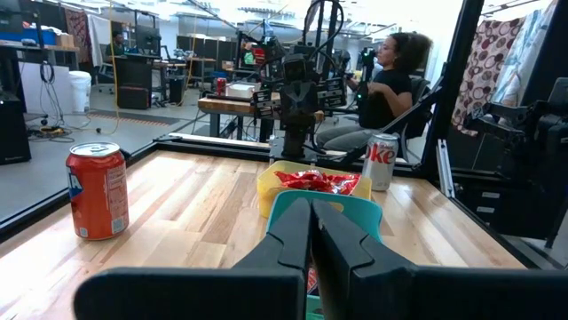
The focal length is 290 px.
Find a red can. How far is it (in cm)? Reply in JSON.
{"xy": [95, 164], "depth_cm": 35.7}
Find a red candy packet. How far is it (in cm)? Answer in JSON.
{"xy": [312, 180], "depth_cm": 47.7}
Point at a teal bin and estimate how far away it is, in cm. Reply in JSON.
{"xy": [359, 209], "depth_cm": 40.9}
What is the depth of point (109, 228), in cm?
39.0
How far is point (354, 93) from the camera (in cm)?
200.6
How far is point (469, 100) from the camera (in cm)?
315.7
